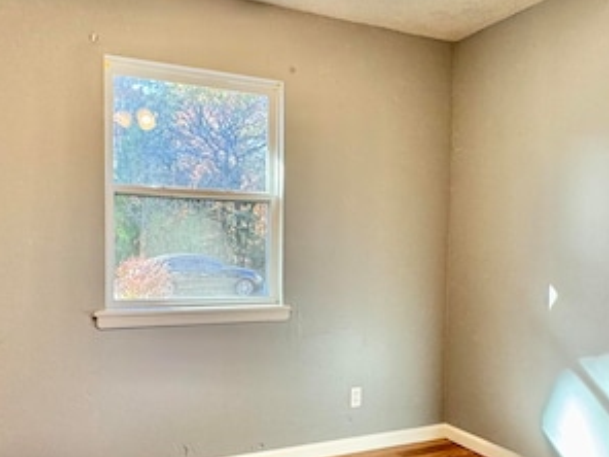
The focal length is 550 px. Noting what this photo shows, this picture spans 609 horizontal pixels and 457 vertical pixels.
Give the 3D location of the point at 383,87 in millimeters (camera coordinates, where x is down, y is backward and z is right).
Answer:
(-800, -3319, 471)

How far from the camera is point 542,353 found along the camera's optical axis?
279cm

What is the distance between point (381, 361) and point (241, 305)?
960mm

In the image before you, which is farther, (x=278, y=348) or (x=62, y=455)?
(x=278, y=348)

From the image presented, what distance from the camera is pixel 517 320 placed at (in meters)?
2.95

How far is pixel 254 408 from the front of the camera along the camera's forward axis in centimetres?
292

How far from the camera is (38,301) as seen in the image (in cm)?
252

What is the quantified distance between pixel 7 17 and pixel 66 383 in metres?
1.64

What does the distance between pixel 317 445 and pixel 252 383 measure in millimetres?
557

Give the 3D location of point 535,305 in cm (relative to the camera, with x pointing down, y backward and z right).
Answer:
(42, -285, 122)

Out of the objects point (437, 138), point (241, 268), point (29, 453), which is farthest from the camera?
point (437, 138)

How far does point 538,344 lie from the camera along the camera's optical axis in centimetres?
282

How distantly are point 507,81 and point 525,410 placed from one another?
1.80 meters

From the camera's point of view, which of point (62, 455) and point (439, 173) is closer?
point (62, 455)

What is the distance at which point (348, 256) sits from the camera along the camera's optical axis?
3.18 meters

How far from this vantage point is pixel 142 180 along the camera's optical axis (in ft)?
8.99

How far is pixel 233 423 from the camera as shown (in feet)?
9.41

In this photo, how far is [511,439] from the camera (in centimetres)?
294

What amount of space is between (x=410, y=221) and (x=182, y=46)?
5.25 ft

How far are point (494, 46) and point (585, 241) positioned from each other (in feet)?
4.19

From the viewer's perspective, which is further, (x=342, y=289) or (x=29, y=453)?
(x=342, y=289)

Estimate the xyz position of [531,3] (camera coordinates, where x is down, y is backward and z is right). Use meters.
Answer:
(-1.14, -2.96, 1.18)

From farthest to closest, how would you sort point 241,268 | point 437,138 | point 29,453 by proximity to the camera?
point 437,138
point 241,268
point 29,453
